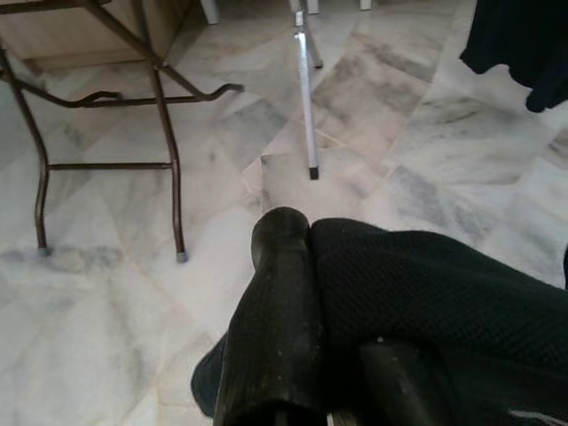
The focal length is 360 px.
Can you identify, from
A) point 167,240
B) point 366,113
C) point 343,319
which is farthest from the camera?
point 366,113

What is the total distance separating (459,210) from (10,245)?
46.25 inches

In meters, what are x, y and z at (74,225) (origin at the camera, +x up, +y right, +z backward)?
(-0.035, -0.578, -0.973)

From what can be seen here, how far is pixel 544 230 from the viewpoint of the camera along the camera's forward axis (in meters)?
0.773

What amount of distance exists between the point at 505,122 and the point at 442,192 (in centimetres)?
28.3

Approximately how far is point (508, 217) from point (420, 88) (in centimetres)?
45.7

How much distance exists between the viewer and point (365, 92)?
1065 mm

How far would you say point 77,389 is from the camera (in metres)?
0.752

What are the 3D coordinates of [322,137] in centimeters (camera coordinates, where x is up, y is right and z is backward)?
(21.0, 9.8, -99.8)

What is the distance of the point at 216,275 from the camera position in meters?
0.824

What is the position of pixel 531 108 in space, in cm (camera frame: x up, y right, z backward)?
(24.6, 57.5, -84.0)

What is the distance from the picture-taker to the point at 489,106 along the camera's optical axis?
0.963 meters

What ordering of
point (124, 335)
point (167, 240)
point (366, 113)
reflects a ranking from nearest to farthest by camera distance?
point (124, 335) < point (167, 240) < point (366, 113)

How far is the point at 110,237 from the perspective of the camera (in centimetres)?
93.1

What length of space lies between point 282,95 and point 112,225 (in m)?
0.625

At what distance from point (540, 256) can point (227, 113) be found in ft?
2.937

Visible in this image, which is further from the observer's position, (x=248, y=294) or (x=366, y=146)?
(x=366, y=146)

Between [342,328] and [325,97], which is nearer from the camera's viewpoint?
[342,328]

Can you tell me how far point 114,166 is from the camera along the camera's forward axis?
0.849 m

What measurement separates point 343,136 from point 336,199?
206 millimetres

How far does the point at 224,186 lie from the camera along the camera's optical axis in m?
0.955

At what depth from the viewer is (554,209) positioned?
0.794 metres
